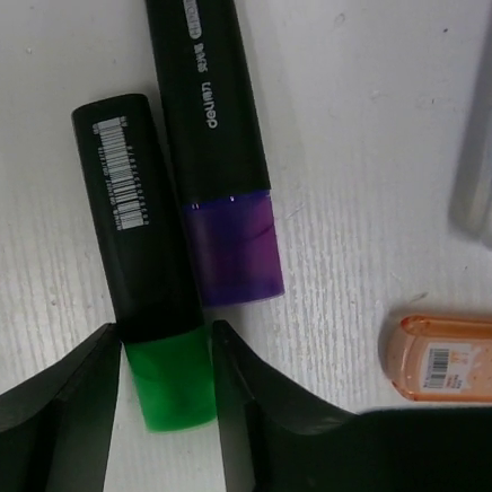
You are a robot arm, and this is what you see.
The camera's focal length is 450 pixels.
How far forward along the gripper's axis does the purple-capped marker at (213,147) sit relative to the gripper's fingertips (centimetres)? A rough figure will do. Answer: Approximately 3 cm.
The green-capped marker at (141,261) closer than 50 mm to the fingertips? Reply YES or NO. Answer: YES.
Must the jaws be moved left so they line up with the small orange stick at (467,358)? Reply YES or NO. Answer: NO.
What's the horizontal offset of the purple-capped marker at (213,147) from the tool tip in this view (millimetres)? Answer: Right 14 mm.
